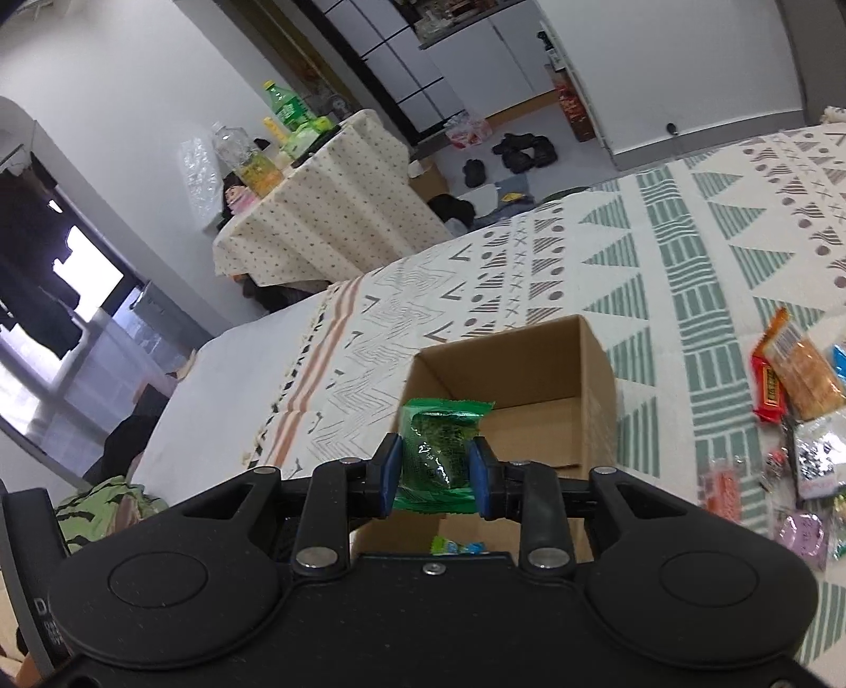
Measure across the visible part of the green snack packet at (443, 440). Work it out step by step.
Actual size ≈ 4.1 cm
Opposite edges: (439, 513), (446, 399)
Size in pixels = √((446 − 439)² + (513 − 399)²) = 114 px
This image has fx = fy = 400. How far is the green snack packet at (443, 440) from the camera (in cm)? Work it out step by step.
Depth = focal length × actual size / size in pixels = 400 × 4.1 / 114 = 14.4 cm
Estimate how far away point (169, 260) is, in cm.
137.6
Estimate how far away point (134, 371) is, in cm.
217.4
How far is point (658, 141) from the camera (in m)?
1.165
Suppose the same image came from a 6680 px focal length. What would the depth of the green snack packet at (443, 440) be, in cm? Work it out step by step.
Depth = focal length × actual size / size in pixels = 6680 × 4.1 / 114 = 240.2 cm
